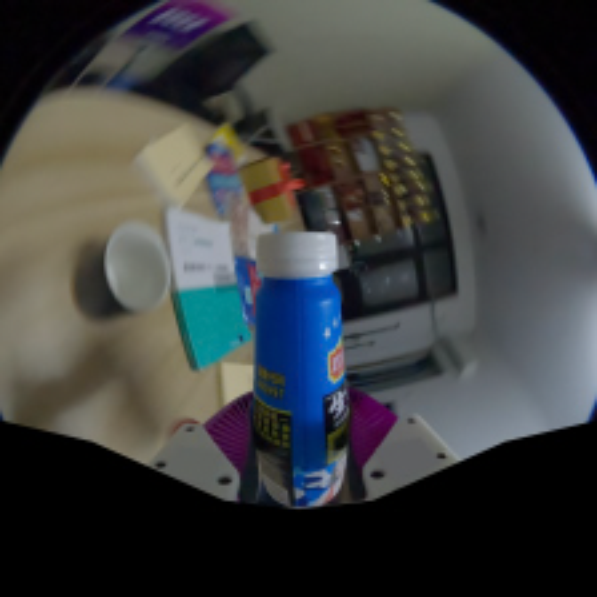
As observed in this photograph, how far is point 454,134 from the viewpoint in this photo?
2067 mm

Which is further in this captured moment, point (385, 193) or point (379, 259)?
point (379, 259)

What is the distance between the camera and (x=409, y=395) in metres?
2.603

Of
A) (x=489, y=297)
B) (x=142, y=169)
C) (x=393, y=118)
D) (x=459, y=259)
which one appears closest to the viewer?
(x=142, y=169)

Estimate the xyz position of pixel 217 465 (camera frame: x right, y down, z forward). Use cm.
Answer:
(-3.1, 6.2, 6.5)

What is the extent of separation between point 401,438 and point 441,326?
405.4cm

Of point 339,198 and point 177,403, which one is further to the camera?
point 339,198

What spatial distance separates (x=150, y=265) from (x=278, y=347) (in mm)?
171

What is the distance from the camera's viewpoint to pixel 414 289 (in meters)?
3.276

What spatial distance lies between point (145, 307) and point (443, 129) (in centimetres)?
399.4

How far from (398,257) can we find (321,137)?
204.3 centimetres

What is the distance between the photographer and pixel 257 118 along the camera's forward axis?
2.109m

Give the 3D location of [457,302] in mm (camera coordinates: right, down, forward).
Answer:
(2577, 87, 3187)

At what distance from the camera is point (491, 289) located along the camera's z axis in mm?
2529

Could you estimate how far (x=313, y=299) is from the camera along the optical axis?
8.9 cm

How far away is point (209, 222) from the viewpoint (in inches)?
16.60

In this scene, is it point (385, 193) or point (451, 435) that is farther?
point (385, 193)

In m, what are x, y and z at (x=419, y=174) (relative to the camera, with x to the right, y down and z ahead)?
(1.688, -1.729, 2.622)

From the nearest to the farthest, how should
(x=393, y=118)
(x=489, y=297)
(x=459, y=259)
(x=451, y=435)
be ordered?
(x=451, y=435), (x=393, y=118), (x=489, y=297), (x=459, y=259)

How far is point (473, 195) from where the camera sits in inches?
93.38

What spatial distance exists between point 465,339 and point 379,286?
5.958ft

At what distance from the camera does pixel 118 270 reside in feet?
0.531

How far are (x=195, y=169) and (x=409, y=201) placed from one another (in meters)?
3.128
